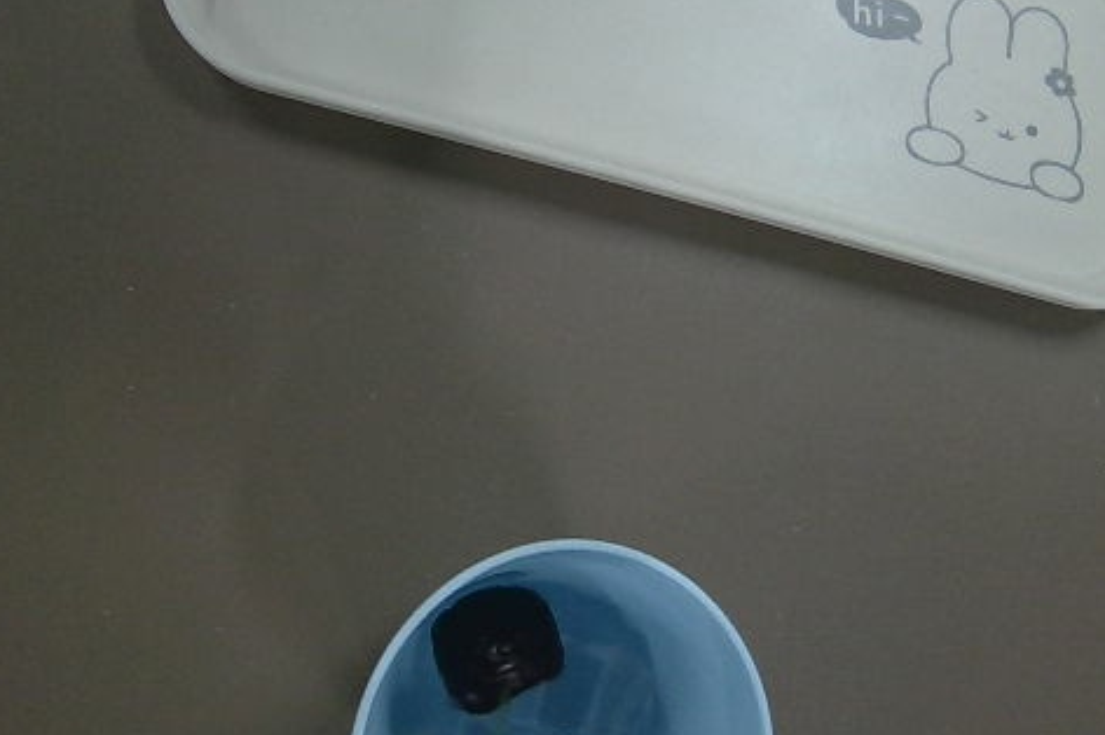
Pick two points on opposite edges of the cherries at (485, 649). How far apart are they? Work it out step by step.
True size ≈ 2.8 cm
Opposite edges: (440, 673), (553, 616)
Size in the image = sqrt((553 - 440)^2 + (673 - 616)^2) = 127 px
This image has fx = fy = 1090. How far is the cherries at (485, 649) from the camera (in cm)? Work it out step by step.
Depth = focal length * true size / size in the image = 1090 * 2.8 / 127 = 24.0 cm
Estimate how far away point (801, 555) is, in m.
0.293
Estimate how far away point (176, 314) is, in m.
0.274
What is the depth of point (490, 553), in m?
0.276
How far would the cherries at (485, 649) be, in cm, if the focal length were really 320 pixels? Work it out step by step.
Depth = focal length * true size / size in the image = 320 * 2.8 / 127 = 7.1 cm
